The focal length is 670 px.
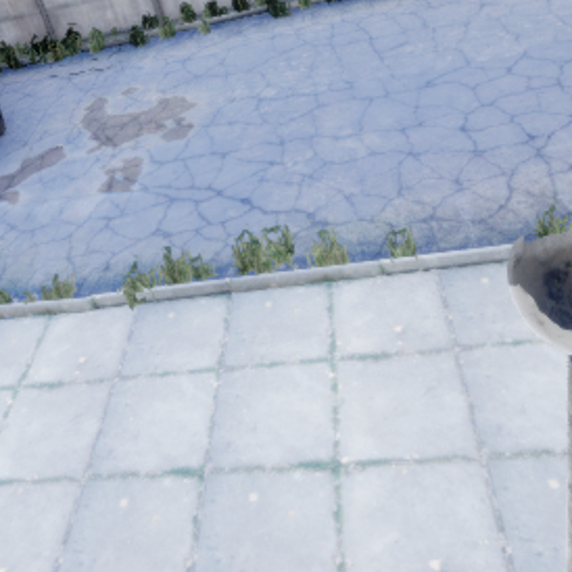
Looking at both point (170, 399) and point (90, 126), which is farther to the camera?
point (90, 126)

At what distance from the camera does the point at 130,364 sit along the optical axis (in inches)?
252

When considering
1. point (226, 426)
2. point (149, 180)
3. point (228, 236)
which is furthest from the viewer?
point (149, 180)

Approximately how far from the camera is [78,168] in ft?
32.1

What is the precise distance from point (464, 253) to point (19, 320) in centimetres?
466

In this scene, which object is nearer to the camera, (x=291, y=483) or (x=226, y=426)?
(x=291, y=483)

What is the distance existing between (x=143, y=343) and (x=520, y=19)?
322 inches

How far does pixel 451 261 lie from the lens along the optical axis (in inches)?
257

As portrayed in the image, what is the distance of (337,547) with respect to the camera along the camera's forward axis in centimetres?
480

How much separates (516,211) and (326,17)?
739 cm

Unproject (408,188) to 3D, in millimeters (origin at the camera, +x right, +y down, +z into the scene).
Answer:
(1354, -1151, 7684)

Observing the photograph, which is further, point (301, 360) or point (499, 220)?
point (499, 220)

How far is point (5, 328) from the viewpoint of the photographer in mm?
7166

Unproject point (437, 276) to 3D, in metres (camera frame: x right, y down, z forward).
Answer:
(1.38, -0.15, 6.53)

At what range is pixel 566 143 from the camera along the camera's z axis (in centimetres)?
776

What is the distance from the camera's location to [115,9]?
1445 centimetres

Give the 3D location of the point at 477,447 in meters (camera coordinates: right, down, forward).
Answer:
(1.30, 1.06, 5.16)

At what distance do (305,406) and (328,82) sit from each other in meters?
6.24

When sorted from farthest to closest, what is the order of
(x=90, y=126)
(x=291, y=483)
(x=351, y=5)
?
(x=351, y=5) > (x=90, y=126) > (x=291, y=483)

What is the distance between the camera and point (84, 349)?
6.68 m

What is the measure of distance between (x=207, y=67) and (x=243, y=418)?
8107 millimetres

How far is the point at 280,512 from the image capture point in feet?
16.6

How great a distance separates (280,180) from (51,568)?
4.95 metres
